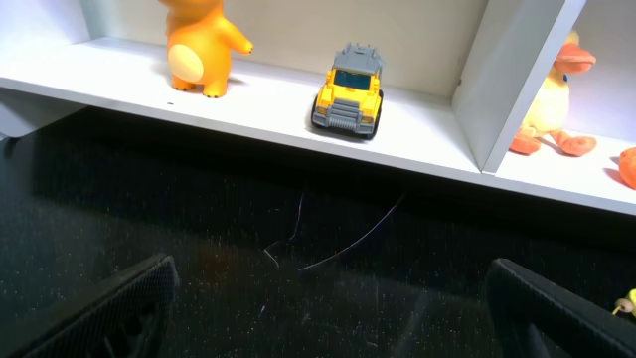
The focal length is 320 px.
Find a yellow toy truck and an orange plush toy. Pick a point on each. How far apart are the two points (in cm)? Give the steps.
Yellow toy truck: at (348, 103), depth ~ 28.0 cm
Orange plush toy: at (204, 35), depth ~ 30.6 cm
Gap across the image ~ 15.3 cm
Depth gap = 30.6 - 28.0 = 2.6 cm
Total distance = sqrt(gap across the image**2 + depth gap**2) = sqrt(15.3**2 + 2.6**2) = 15.5 cm
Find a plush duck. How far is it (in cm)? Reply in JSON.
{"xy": [547, 115], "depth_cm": 32.7}
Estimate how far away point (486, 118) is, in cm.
29.8
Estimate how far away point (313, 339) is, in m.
0.240
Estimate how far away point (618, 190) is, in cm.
28.3
